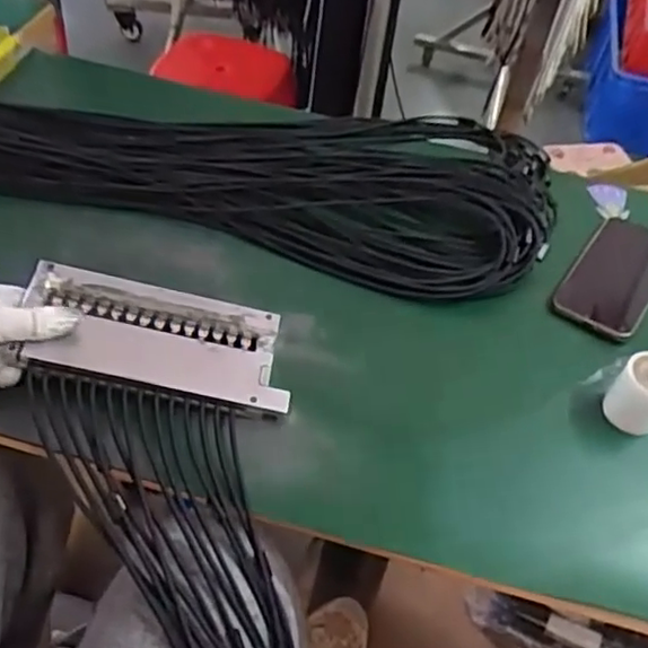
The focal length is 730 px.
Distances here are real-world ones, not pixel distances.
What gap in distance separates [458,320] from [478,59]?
1.763 meters

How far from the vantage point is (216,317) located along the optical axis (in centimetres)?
60.1

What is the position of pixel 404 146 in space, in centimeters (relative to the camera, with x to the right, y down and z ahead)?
(8.6, -19.0, 79.9)

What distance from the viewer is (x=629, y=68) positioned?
2.041 meters

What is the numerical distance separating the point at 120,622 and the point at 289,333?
264 millimetres

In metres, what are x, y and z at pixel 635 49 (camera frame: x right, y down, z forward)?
(0.815, -0.719, 1.984)

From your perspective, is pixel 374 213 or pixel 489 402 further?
pixel 374 213

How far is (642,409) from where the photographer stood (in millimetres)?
577

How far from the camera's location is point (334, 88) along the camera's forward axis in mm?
1414

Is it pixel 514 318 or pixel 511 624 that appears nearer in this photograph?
pixel 514 318

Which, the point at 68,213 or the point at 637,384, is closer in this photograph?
the point at 637,384

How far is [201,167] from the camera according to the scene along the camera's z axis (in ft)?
2.379

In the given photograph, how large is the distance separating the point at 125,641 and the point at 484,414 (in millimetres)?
317

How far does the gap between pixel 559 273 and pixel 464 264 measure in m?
0.096

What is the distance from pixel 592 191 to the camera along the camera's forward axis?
80.2 centimetres

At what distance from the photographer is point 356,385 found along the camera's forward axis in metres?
0.603

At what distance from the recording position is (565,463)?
1.873 feet

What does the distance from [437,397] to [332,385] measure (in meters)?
0.086

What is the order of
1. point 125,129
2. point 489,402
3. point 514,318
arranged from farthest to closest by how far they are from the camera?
point 125,129 > point 514,318 > point 489,402

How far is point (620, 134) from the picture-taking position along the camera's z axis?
210.5cm

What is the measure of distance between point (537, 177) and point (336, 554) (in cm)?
51.4

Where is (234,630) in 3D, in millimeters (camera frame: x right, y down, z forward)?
(-59, 203, 474)

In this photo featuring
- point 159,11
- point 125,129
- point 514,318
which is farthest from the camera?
point 159,11
